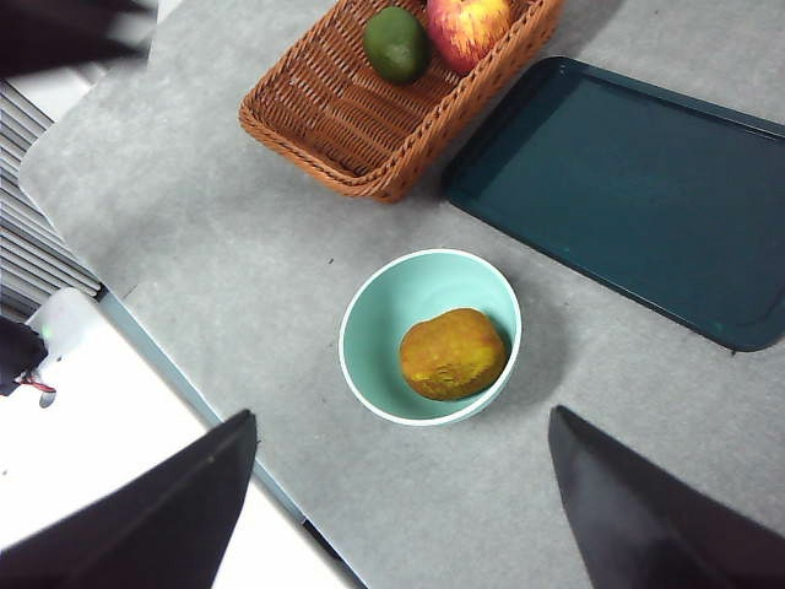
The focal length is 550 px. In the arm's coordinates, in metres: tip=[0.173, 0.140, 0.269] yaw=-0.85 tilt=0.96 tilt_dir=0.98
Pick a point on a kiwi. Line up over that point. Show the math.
Kiwi: at (453, 354)
Where the gripper would land: (549, 552)
Gap right in the image ≈ -0.038 m
Gap up in the image ≈ 0.109 m
Image right, in the arm's axes = (cos(yaw), sin(yaw)) = (cos(-0.85), sin(-0.85)) = (0.660, -0.751)
Image up, in the arm's axes = (-sin(yaw), cos(yaw)) = (0.751, 0.660)
Move = gap right × image right + gap up × image up = -0.038 × (0.660, -0.751) + 0.109 × (0.751, 0.660) = (0.057, 0.100) m
Target = tip + move = (0.173, 0.140) + (0.057, 0.100) = (0.230, 0.240) m
Distance to move = √(0.057² + 0.100²) = 0.115 m
Lined up before the move (within 0.02 m)? 0.115 ≥ 0.02, so no
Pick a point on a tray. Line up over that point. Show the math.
Tray: at (626, 184)
Where the gripper would land: (549, 552)
Gap right in the image ≈ 0.089 m
Gap up in the image ≈ 0.242 m
Image right, in the arm's axes = (cos(yaw), sin(yaw)) = (cos(-0.85), sin(-0.85)) = (0.660, -0.751)
Image up, in the arm's axes = (-sin(yaw), cos(yaw)) = (0.751, 0.660)
Move = gap right × image right + gap up × image up = 0.089 × (0.660, -0.751) + 0.242 × (0.751, 0.660) = (0.240, 0.093) m
Target = tip + move = (0.173, 0.140) + (0.240, 0.093) = (0.413, 0.233) m
Distance to move = √(0.240² + 0.093²) = 0.257 m
Lined up before the move (within 0.02 m)? 0.257 ≥ 0.02, so no
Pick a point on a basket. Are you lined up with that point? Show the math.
Basket: at (357, 123)
Where the gripper would land: (549, 552)
Gap right in the image ≈ -0.124 m
Gap up in the image ≈ 0.367 m
Image right, in the arm's axes = (cos(yaw), sin(yaw)) = (cos(-0.85), sin(-0.85)) = (0.660, -0.751)
Image up, in the arm's axes = (-sin(yaw), cos(yaw)) = (0.751, 0.660)
Move = gap right × image right + gap up × image up = -0.124 × (0.660, -0.751) + 0.367 × (0.751, 0.660) = (0.194, 0.335) m
Target = tip + move = (0.173, 0.140) + (0.194, 0.335) = (0.367, 0.475) m
Distance to move = √(0.194² + 0.335²) = 0.387 m
Lined up (within 0.02 m)? 0.387 ≥ 0.02, so no
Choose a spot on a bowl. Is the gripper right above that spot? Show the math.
Bowl: at (369, 333)
Where the gripper would land: (549, 552)
Gap right in the image ≈ -0.100 m
Gap up in the image ≈ 0.139 m
Image right, in the arm's axes = (cos(yaw), sin(yaw)) = (cos(-0.85), sin(-0.85)) = (0.660, -0.751)
Image up, in the arm's axes = (-sin(yaw), cos(yaw)) = (0.751, 0.660)
Move = gap right × image right + gap up × image up = -0.100 × (0.660, -0.751) + 0.139 × (0.751, 0.660) = (0.038, 0.167) m
Target = tip + move = (0.173, 0.140) + (0.038, 0.167) = (0.211, 0.307) m
Distance to move = √(0.038² + 0.167²) = 0.171 m
Lined up (within 0.02 m)? 0.171 ≥ 0.02, so no
